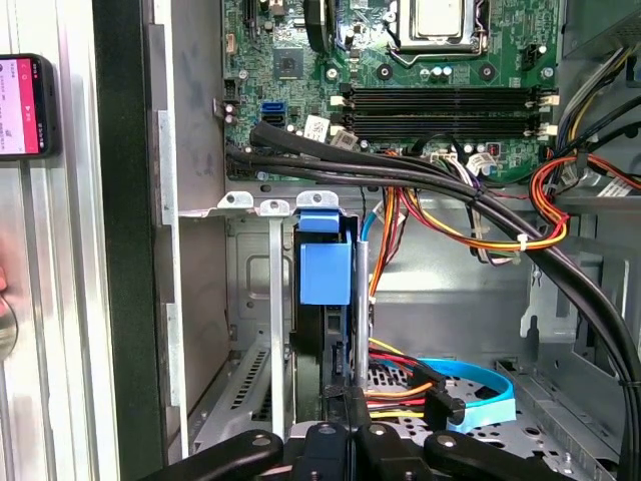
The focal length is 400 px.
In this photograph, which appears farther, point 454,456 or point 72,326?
point 72,326

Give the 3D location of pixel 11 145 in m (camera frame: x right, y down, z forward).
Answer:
(-0.247, -0.080, 0.313)

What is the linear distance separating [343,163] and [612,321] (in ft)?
0.531

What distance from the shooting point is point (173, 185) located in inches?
6.13

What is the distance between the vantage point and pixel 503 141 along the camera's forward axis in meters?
0.294

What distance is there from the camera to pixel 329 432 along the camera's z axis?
0.365 feet

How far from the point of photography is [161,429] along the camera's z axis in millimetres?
161

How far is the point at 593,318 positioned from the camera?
20.2 cm

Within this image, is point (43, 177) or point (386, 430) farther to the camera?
point (43, 177)

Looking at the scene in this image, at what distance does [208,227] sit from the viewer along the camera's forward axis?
10.87 inches

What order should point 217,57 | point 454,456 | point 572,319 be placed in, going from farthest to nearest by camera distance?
point 217,57 → point 572,319 → point 454,456

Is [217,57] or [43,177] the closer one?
[217,57]

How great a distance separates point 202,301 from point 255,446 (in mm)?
167

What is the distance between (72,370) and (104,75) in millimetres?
298

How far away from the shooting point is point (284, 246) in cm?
17.5

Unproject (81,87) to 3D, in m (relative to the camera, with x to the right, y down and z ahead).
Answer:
(-0.194, -0.128, 0.318)

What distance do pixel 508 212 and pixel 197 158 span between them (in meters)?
0.193

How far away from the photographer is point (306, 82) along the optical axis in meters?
0.293

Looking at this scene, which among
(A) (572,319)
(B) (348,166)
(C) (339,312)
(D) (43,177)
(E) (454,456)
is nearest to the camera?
(E) (454,456)

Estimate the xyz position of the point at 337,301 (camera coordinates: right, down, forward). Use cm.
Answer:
(0.7, 2.3, 16.7)

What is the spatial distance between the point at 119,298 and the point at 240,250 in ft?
0.559

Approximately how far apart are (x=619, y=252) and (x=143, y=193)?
0.815 feet

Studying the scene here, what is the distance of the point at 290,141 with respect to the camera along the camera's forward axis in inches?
9.14
